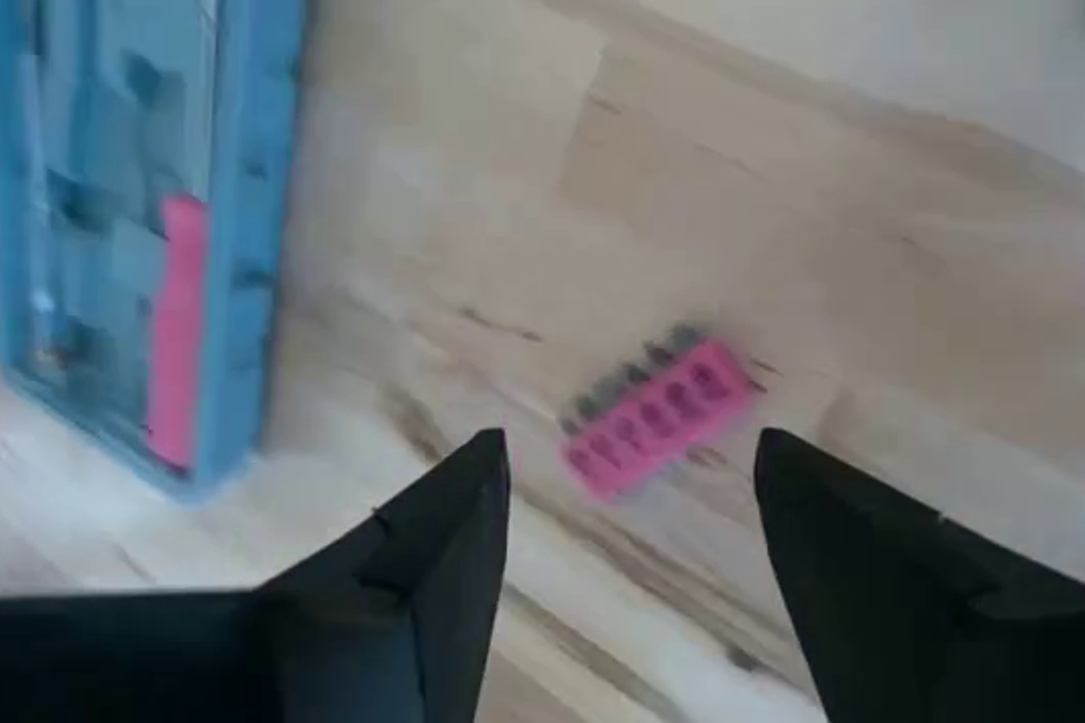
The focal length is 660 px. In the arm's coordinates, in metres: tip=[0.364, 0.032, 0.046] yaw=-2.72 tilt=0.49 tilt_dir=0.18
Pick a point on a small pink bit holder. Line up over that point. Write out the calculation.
Small pink bit holder: at (654, 414)
Spot straight below the gripper: (733, 393)
Gap right in the image ≈ -0.019 m
Gap up in the image ≈ -0.008 m
Image right, in the arm's axes = (cos(yaw), sin(yaw)) = (cos(-2.72), sin(-2.72)) = (-0.912, -0.409)
Image up, in the arm's axes = (-sin(yaw), cos(yaw)) = (0.409, -0.912)
Move = gap right * image right + gap up * image up = -0.019 * (-0.912, -0.409) + (-0.008) * (0.409, -0.912) = (0.014, 0.015) m
New position = tip + move = (0.364, 0.032) + (0.014, 0.015) = (0.378, 0.047) m
Length of the move = sqrt(0.014^2 + 0.015^2) = 0.021 m
Already lined up (within 0.02 m)? 0.021 >= 0.02, so no
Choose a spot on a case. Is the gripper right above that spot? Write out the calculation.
Case: at (243, 233)
Spot straight below the gripper: (733, 393)
Gap right in the image ≈ -0.145 m
Gap up in the image ≈ 0.032 m
Image right, in the arm's axes = (cos(yaw), sin(yaw)) = (cos(-2.72), sin(-2.72)) = (-0.912, -0.409)
Image up, in the arm's axes = (-sin(yaw), cos(yaw)) = (0.409, -0.912)
Move = gap right * image right + gap up * image up = -0.145 * (-0.912, -0.409) + 0.032 * (0.409, -0.912) = (0.145, 0.030) m
New position = tip + move = (0.364, 0.032) + (0.145, 0.030) = (0.509, 0.062) m
Length of the move = sqrt(0.145^2 + 0.030^2) = 0.148 m
Lined up (within 0.02 m)? 0.148 >= 0.02, so no
